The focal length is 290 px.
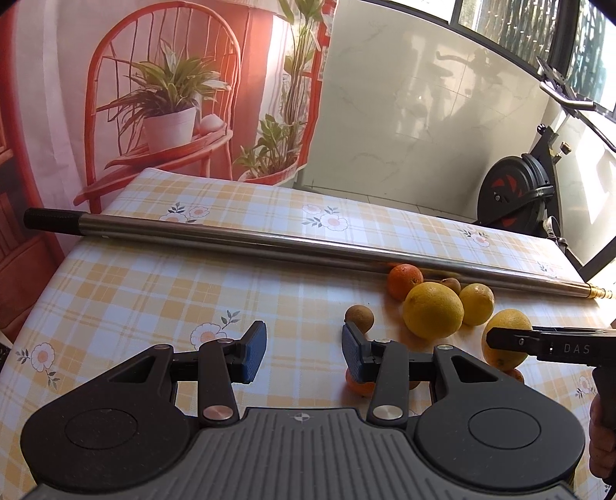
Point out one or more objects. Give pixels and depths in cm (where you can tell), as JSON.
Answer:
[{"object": "long metal pole", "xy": [270, 240], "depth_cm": 29.7}, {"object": "exercise bike", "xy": [516, 196], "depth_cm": 100.7}, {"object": "lemons", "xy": [433, 310], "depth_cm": 23.4}, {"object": "tangerine", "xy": [358, 387]}]

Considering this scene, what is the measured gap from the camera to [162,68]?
41.9 centimetres

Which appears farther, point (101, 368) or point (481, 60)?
point (481, 60)

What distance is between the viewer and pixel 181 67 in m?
0.458

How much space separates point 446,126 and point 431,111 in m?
0.117

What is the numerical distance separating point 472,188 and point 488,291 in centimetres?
143.2

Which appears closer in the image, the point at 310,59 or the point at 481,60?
the point at 310,59

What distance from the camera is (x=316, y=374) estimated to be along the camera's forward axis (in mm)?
221

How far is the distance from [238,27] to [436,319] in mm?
718

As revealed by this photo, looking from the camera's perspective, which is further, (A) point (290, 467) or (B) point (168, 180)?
(B) point (168, 180)

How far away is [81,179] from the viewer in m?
0.393

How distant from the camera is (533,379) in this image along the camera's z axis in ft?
0.758

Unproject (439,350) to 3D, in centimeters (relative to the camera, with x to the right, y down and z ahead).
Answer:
(4.7, 3.1, 8.9)

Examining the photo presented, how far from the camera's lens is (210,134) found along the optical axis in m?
0.637

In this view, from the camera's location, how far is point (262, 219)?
0.367 m

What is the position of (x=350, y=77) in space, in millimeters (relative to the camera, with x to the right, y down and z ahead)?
(208, -797, 1058)

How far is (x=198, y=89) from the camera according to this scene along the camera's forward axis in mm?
527

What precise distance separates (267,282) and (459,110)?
140.1 centimetres
